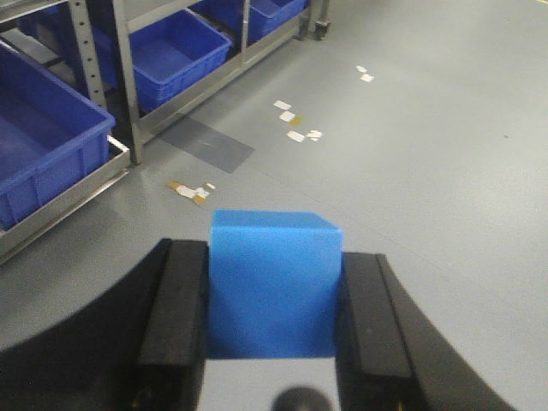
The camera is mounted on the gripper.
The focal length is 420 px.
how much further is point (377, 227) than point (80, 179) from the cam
0.24 m
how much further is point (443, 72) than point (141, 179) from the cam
0.71 m
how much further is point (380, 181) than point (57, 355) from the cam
1.52 m
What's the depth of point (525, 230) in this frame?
1.49 m
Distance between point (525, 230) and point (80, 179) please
1.47 m
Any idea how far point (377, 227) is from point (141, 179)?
0.82 m
